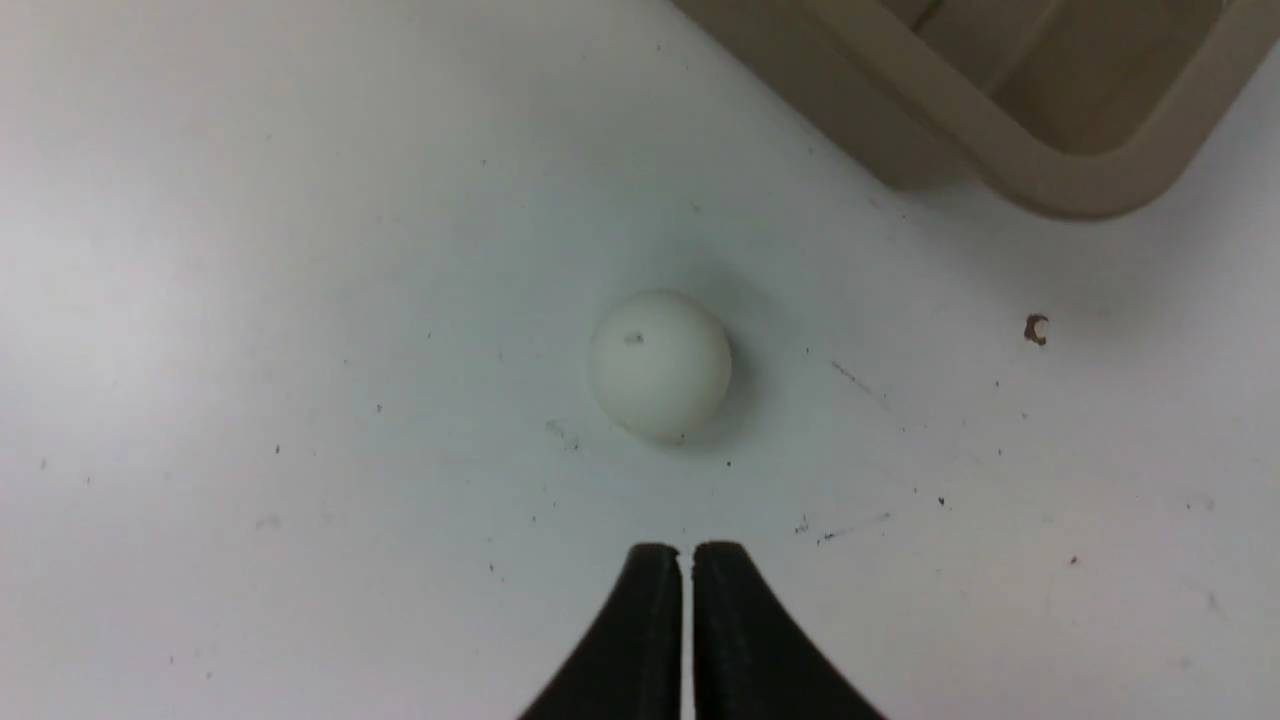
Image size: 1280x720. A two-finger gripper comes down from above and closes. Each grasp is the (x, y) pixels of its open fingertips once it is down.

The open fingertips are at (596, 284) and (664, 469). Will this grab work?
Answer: Yes

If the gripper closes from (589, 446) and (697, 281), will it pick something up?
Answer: Yes

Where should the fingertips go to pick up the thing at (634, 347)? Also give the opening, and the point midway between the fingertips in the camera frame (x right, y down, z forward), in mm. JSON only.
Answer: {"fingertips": [[585, 286], [723, 450]], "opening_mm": 64, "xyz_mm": [-2, -2, 270]}

